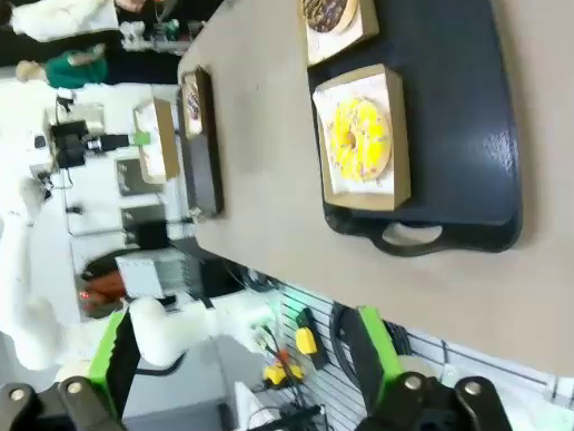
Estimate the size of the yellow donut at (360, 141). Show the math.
True size ≈ 8.8 cm
Edge pixels: (361, 99), (361, 180)
Size in pixels = 180 - 99 = 81 px
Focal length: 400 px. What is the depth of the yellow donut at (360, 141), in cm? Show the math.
Depth = focal length × true size / size in pixels = 400 × 8.8 / 81 = 43.5 cm
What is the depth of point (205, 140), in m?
0.996
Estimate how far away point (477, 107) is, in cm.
30.0
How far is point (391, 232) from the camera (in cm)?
42.7
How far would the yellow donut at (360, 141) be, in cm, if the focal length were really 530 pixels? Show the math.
Depth = focal length × true size / size in pixels = 530 × 8.8 / 81 = 57.6 cm
